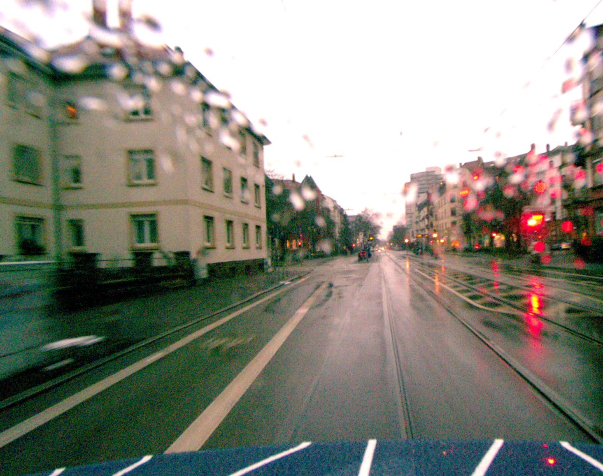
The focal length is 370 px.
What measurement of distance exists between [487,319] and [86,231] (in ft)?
60.9

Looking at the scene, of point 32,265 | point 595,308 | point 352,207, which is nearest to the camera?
point 595,308

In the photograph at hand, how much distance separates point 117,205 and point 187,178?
3.54 m

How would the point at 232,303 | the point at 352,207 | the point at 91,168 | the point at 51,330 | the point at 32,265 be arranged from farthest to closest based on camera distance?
the point at 352,207, the point at 91,168, the point at 32,265, the point at 232,303, the point at 51,330

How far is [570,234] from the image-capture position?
61.4m

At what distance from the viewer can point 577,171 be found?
59.1 metres

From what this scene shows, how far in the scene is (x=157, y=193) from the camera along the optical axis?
62.6 feet

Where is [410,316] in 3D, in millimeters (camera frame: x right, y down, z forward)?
(2548, 1811, 8192)

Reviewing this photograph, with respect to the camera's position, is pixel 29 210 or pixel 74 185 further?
pixel 74 185

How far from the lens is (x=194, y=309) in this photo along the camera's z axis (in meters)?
11.9

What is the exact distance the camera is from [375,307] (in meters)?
10.4

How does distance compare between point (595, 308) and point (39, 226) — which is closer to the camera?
point (595, 308)

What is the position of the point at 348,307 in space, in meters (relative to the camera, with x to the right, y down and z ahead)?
(1.42, 1.97, 10.46)

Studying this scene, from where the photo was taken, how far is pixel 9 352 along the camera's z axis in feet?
19.1

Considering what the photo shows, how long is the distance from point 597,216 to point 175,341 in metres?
31.4

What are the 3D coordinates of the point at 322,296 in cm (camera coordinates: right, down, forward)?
(85, 207, 1322)

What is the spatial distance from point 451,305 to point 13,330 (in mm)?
8412

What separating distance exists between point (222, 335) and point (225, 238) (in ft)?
48.6

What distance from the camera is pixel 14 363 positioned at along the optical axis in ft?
19.2

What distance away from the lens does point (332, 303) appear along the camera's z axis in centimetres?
1157

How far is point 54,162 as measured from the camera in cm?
1971

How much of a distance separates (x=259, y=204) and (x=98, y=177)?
11428 mm

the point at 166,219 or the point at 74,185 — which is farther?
the point at 74,185
